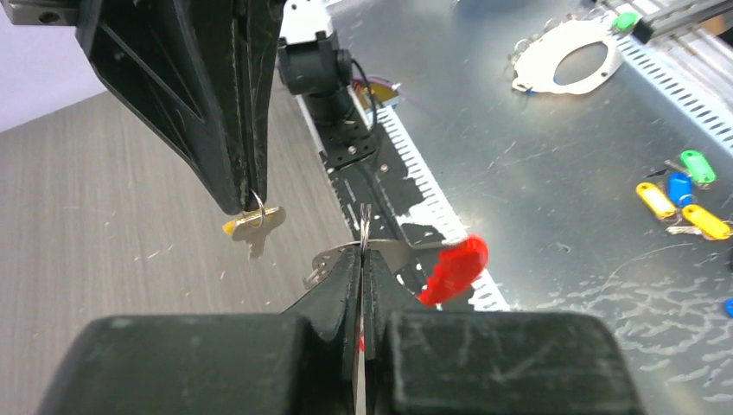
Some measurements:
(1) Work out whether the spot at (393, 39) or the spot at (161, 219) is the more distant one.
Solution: The spot at (393, 39)
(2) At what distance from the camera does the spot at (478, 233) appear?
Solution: Approximately 0.457 m
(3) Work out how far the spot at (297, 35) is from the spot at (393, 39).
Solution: Approximately 0.252 m
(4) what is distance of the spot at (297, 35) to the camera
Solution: Approximately 0.431 m
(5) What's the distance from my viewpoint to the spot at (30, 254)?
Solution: Approximately 0.547 m
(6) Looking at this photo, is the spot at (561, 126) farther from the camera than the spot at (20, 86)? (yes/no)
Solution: No
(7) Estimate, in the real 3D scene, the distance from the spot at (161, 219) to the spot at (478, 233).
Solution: Approximately 0.443 m
